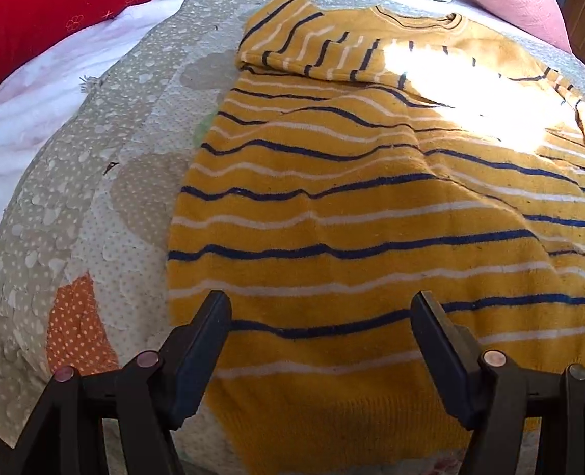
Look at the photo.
### Is the spot at pixel <392, 353> farther from the camera than the spot at pixel <454, 175>, or is it the other way around?
Seen from the camera, of the spot at pixel <392, 353> and the spot at pixel <454, 175> the further one is the spot at pixel <454, 175>.

### In terms of distance to the camera, which is greater: the spot at pixel <458, 133> or the spot at pixel <531, 436>?
Depth comparison of the spot at pixel <458, 133> and the spot at pixel <531, 436>: the farther is the spot at pixel <458, 133>.

### Give the 3D distance separating the spot at pixel <458, 133> and the spot at pixel <418, 357>. (Unit: cm)
Between the spot at pixel <458, 133> and the spot at pixel <418, 357>, the distance is 17.1 centimeters.

### what depth is the spot at pixel <243, 300> at
(Unit: cm)
The distance from the camera to the spot at pixel <243, 300> is 14.1 centimeters.

### What depth does the camera see the spot at pixel <319, 318> at? (Unit: cm)
The photo places the spot at pixel <319, 318> at a depth of 14.0 centimeters.

